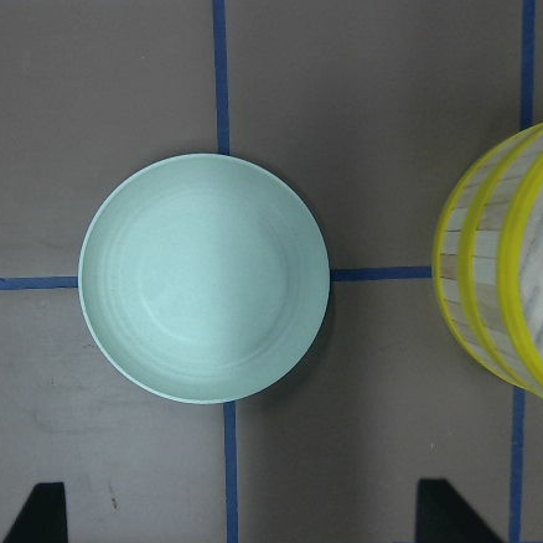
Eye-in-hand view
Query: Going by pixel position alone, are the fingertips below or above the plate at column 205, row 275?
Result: Below.
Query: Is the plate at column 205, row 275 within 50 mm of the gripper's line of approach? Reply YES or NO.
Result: YES.
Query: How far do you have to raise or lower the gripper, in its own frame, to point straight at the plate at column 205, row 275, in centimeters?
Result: Up by 3.4 cm.
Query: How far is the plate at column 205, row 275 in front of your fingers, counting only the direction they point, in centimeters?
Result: Approximately 32.5 cm.
